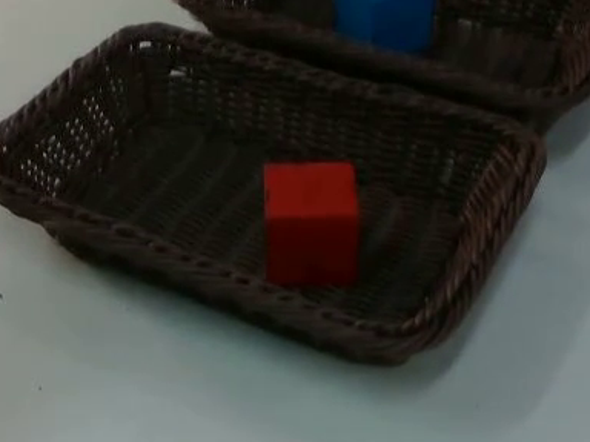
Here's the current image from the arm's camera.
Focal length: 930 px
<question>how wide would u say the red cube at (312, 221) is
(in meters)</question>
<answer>0.048m.</answer>
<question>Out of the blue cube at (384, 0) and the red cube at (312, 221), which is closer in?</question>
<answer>The red cube.</answer>
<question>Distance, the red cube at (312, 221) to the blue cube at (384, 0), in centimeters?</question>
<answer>21.8cm.</answer>
